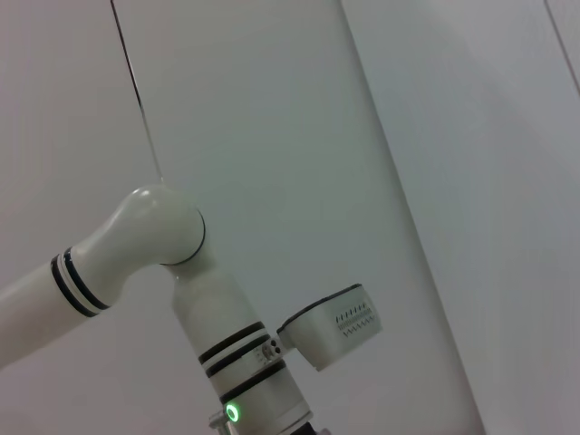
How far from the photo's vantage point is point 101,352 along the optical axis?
31.00 inches

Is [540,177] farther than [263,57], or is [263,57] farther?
[263,57]

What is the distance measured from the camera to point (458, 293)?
80.4cm

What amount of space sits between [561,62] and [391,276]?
0.428m

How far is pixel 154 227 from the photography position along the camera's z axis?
415 millimetres

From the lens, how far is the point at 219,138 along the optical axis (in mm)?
844

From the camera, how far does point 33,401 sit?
76.8 centimetres

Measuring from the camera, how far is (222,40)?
0.845 meters

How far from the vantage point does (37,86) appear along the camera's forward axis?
2.608 ft

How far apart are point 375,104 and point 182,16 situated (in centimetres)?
32.5

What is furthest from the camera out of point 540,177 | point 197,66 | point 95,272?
point 197,66

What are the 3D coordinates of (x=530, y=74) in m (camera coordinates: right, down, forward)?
(0.247, -0.152, 0.585)

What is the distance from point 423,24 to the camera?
2.389 ft

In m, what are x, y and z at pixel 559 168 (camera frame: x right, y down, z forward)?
(0.273, -0.053, 0.575)

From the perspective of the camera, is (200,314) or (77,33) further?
(77,33)

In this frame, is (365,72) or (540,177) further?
(365,72)

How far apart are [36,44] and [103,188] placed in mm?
225

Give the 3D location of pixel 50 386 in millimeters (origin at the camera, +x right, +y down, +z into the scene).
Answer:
(-342, 234, 772)

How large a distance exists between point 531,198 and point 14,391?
71.6 cm

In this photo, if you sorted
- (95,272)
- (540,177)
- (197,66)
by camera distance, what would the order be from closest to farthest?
(95,272)
(540,177)
(197,66)

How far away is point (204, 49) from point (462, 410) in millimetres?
695

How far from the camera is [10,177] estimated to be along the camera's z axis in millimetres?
780

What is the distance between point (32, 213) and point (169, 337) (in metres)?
0.263
